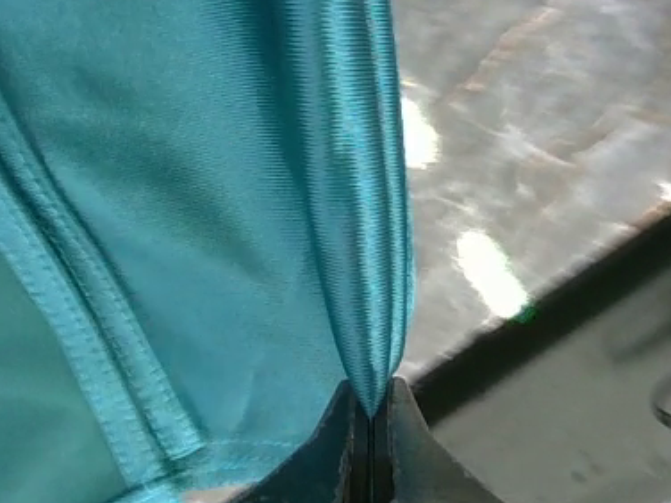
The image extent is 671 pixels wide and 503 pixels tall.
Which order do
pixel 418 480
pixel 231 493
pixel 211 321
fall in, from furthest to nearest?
pixel 231 493, pixel 211 321, pixel 418 480

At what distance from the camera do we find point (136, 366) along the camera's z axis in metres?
0.168

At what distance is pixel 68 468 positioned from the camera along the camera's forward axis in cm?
17.8

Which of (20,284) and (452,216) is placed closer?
(20,284)

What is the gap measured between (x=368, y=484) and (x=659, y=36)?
136 mm

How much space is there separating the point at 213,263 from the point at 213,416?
0.151 feet

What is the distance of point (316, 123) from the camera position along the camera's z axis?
0.147m

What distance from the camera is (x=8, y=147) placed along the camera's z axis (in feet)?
0.460

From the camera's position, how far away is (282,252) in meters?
0.161

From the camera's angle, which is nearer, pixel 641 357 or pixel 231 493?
pixel 231 493

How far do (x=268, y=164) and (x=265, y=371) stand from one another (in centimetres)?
5.4

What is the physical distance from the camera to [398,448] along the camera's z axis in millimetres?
102

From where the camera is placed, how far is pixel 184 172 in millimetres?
150

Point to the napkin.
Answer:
(70, 200)

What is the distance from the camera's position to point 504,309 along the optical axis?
0.195m

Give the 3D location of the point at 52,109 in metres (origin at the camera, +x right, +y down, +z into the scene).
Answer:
(-0.054, -0.027, 0.141)

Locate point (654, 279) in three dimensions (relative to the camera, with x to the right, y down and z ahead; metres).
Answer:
(0.097, 0.008, 0.206)

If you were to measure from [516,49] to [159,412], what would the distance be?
0.400 ft
